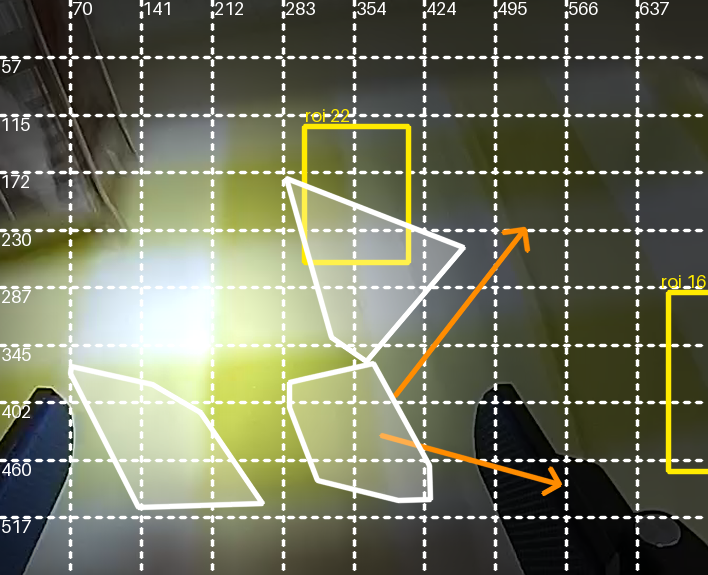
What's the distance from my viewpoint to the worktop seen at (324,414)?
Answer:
206 millimeters
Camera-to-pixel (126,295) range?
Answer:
248 millimeters
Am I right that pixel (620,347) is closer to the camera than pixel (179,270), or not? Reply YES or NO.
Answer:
YES
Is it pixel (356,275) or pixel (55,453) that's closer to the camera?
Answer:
Pixel (55,453)
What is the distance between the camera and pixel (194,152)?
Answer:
307 millimeters
